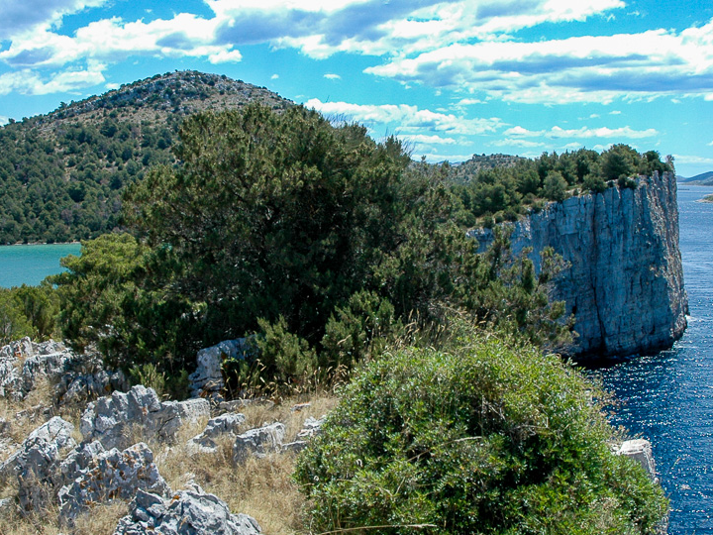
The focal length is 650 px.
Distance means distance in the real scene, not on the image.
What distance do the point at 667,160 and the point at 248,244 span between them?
162 feet

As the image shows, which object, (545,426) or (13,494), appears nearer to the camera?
(545,426)

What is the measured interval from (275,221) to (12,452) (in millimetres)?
5762

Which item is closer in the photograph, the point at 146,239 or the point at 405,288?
the point at 405,288

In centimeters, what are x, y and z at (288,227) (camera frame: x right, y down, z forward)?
(-123, -72, 1178)

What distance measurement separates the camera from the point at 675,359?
39766mm

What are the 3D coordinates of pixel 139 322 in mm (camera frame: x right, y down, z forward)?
(-3678, 932, 10849)

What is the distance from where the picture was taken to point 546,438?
188 inches

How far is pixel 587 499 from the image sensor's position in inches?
178

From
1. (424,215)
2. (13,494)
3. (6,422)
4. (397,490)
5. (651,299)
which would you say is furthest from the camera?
(651,299)

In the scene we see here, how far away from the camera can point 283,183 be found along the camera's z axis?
36.8 feet

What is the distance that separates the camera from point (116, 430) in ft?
23.2

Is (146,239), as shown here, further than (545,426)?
Yes

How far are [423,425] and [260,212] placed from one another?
7.77 m

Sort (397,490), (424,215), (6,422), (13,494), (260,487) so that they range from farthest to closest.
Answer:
(424,215) > (6,422) > (13,494) > (260,487) > (397,490)

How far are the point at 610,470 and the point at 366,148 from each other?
8.29 meters

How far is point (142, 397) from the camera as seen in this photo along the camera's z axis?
24.1 ft

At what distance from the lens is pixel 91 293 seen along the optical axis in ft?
43.5

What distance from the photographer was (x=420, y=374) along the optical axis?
5300 mm

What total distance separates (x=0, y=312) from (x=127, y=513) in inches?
817

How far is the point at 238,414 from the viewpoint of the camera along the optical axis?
7.15 metres

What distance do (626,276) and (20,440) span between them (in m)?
43.1

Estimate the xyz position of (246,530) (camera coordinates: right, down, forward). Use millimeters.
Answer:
(-768, 1825, 4374)
